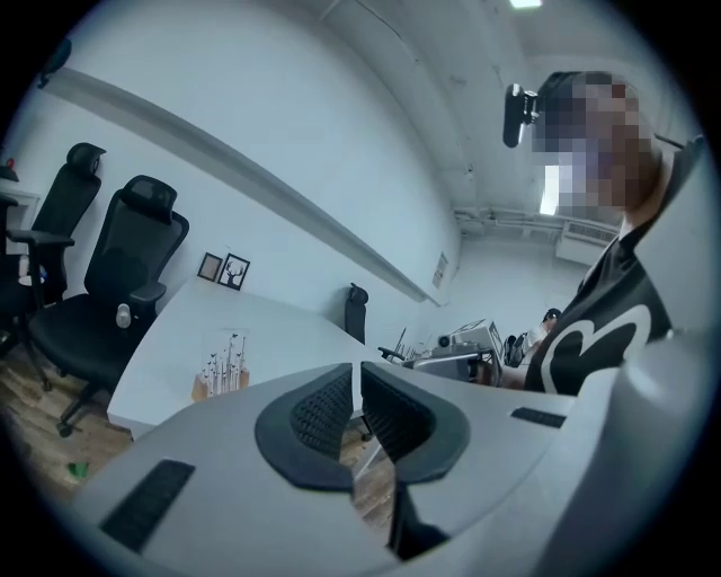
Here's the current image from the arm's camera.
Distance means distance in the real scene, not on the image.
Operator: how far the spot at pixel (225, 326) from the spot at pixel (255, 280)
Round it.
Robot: 2 feet
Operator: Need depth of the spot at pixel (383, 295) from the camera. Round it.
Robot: 6 feet
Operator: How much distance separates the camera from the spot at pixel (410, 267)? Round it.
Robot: 6 feet
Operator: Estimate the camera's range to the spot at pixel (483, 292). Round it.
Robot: 8 feet
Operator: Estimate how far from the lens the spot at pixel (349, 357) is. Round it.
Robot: 2 feet
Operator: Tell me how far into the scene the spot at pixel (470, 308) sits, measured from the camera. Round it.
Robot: 8 feet
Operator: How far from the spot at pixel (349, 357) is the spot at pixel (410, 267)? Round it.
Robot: 5 feet
